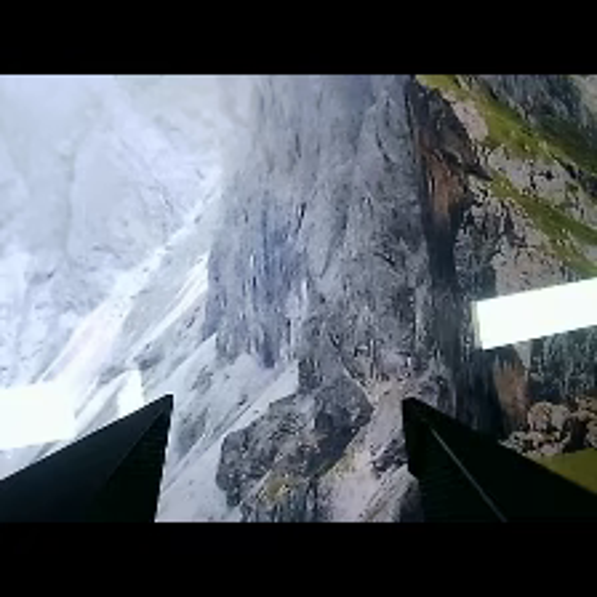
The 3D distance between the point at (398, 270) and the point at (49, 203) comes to 9 inches.
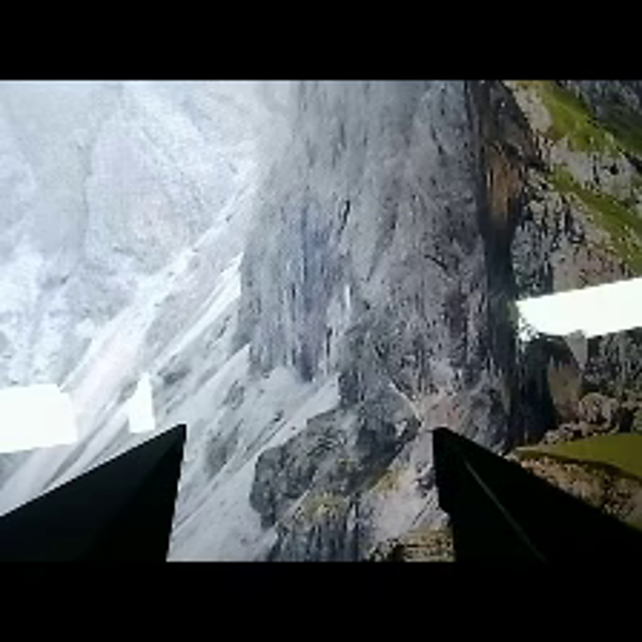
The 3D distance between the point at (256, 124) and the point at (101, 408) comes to 7 inches.
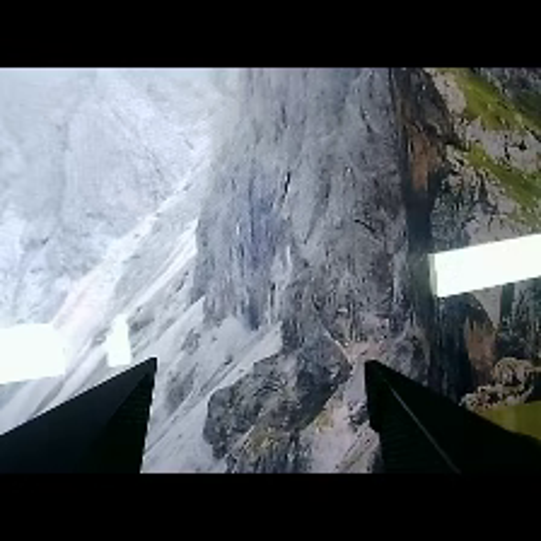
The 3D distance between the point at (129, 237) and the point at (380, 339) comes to 8 inches.
